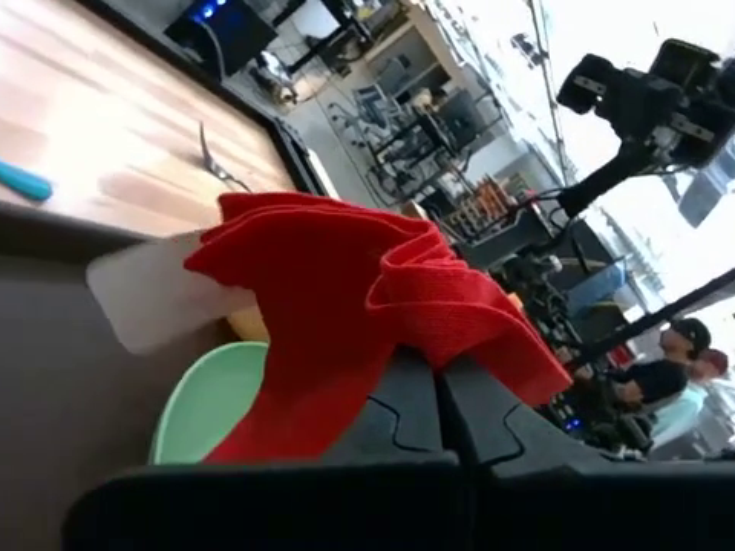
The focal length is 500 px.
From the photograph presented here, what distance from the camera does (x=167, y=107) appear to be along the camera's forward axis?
0.572 meters

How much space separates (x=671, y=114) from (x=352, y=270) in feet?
1.690

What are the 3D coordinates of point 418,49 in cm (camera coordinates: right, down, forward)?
(52.6, -229.9, 502.8)

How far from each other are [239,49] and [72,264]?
373.1cm

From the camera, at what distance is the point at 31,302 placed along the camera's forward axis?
0.941 feet

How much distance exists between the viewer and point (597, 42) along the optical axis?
13.071 feet

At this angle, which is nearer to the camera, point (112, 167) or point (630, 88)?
point (112, 167)

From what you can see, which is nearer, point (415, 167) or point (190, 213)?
point (190, 213)

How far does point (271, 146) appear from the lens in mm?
802

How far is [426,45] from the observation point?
4.988 meters

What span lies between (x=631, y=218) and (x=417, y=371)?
4.517m

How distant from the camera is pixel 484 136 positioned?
5.010 m

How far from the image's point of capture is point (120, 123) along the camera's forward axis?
0.473 metres

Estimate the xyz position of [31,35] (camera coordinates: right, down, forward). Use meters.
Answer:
(-0.283, -0.202, 0.431)

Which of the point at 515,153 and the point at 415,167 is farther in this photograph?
the point at 415,167

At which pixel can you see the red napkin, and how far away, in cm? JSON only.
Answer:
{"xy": [421, 312], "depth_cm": 10.0}

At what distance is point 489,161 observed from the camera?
5.074m

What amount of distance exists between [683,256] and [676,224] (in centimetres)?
26.8
